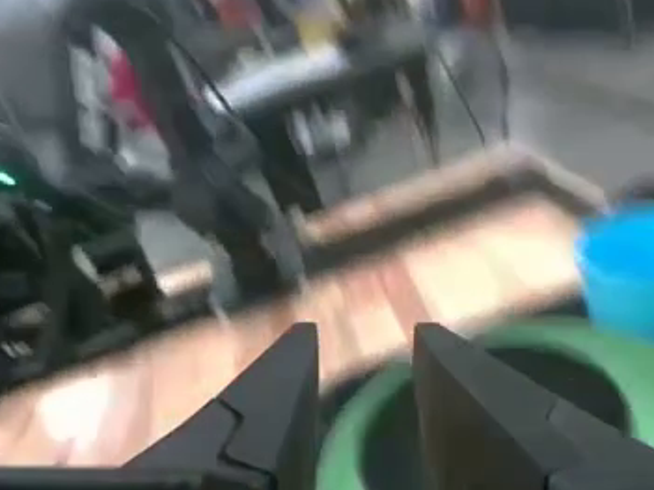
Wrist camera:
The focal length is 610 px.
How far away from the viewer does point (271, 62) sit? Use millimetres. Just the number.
1361

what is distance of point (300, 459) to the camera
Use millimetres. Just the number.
77

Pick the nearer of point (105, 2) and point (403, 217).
point (105, 2)

